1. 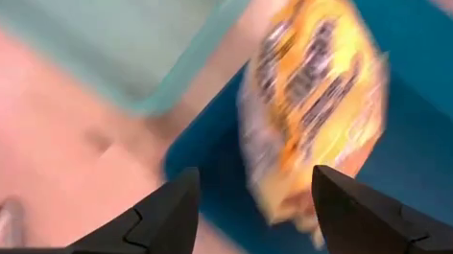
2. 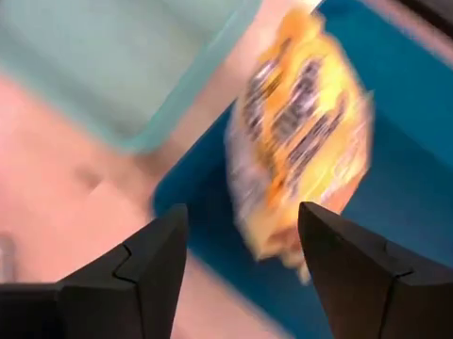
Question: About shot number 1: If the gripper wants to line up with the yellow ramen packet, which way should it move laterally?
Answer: Right.

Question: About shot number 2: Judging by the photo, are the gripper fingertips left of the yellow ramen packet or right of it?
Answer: Left.

